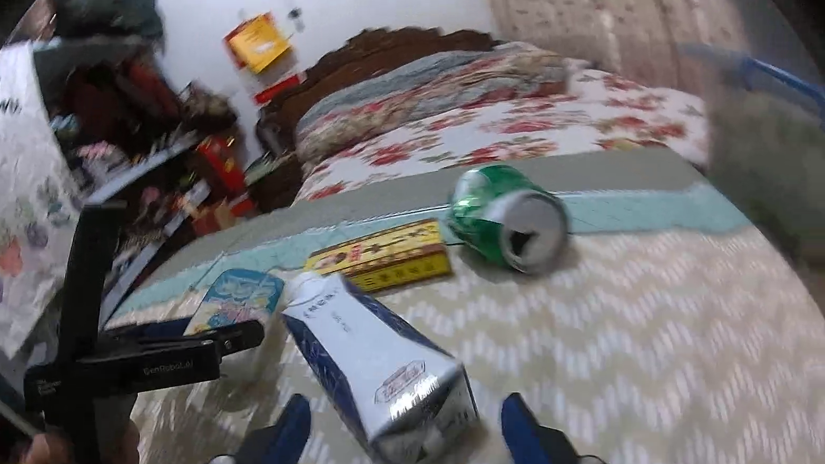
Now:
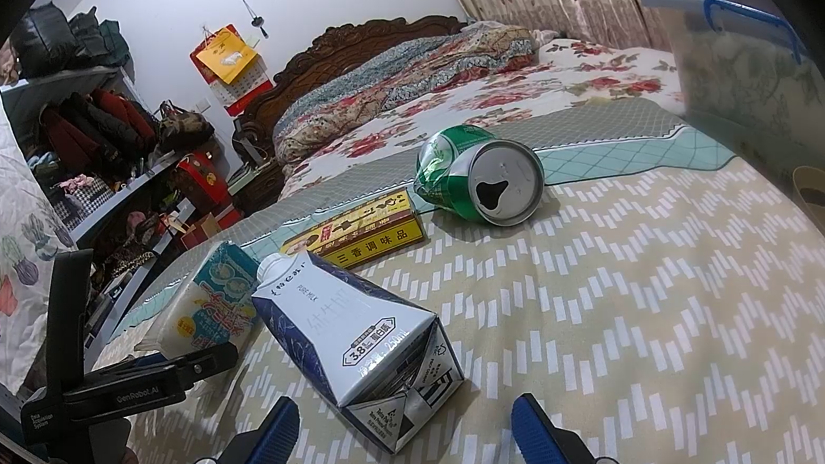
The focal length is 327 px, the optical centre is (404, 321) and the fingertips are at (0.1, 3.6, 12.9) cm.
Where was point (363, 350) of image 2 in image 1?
[394, 389]
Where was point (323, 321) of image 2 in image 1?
[356, 354]
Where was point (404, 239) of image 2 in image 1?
[431, 271]
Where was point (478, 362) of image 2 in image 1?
[493, 401]
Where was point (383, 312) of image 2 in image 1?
[414, 354]
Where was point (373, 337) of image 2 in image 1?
[404, 378]
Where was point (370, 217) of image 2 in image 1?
[400, 245]
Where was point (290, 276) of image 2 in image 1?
[323, 300]
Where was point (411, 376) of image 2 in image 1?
[432, 412]
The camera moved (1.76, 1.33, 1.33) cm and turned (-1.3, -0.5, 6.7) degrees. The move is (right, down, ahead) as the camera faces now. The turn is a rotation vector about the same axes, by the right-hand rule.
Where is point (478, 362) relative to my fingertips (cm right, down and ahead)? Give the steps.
Match in image 1: (493, 401)
Lens distortion: too large to triangulate
Depth by eye ~ 14.1 cm
Right of the camera = (x - centre x) * depth / focal length = (478 - 404) * 14.1 / 327 = 3.2 cm
Down from the camera = (y - centre y) * depth / focal length = (362 - 321) * 14.1 / 327 = 1.8 cm
From the fingertips = (right, down, depth) - fingertips = (3.2, 1.8, 14.1) - (0.1, 3.6, 12.9) = (3.1, -1.8, 1.2) cm
If I closed now, would that point be between the fingertips? no
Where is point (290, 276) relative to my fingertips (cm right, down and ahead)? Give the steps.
Match in image 1: (323, 300)
Lens distortion: too large to triangulate
Depth by eye ~ 16.7 cm
Right of the camera ~ -6.2 cm
Down from the camera ~ -2.4 cm
From the fingertips = (right, down, depth) - fingertips = (-6.2, -2.4, 16.7) - (0.1, 3.6, 12.9) = (-6.3, -6.0, 3.8) cm
If I closed now, would that point be between the fingertips? no
